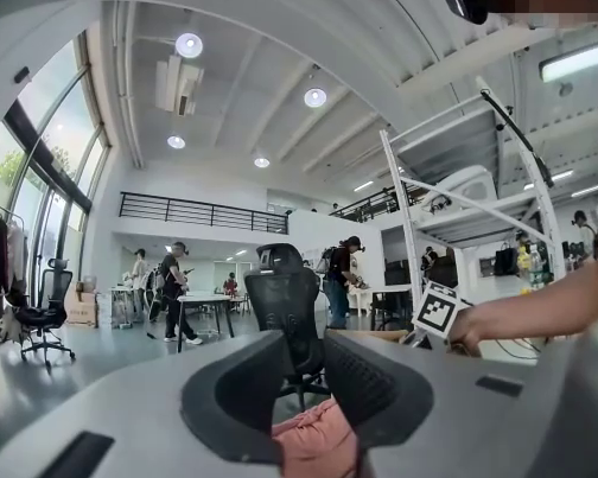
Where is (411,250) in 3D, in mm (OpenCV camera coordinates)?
(503, 53, 724)

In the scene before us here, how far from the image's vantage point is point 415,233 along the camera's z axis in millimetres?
754

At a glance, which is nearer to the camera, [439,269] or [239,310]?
[439,269]

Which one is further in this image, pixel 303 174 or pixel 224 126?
pixel 303 174

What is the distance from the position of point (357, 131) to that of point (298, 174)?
11.700 ft

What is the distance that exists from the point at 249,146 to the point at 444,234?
276.05 inches

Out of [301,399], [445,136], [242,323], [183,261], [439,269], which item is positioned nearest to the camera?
[445,136]

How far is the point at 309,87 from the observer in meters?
4.23

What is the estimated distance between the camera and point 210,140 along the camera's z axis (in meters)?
5.80

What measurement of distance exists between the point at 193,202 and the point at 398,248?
23.374ft

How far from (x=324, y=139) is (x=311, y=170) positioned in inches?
73.29

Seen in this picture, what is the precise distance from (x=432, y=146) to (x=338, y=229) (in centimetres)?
449.5

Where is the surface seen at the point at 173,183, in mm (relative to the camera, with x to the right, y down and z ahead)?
(-4388, -1966, 5418)

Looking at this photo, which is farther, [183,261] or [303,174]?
[303,174]

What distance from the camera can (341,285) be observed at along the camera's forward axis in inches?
90.95

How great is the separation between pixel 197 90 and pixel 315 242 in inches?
225.73

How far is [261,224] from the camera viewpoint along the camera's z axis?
7004 millimetres

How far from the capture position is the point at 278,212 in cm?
781.2

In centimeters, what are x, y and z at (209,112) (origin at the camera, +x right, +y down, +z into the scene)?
(-280.1, -397.3, 458.8)

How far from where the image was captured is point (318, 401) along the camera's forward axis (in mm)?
1061

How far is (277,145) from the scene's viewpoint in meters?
6.58

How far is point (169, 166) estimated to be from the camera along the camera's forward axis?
5380 millimetres

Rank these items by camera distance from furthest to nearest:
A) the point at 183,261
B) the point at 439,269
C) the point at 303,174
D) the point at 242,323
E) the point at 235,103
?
1. the point at 303,174
2. the point at 183,261
3. the point at 235,103
4. the point at 242,323
5. the point at 439,269
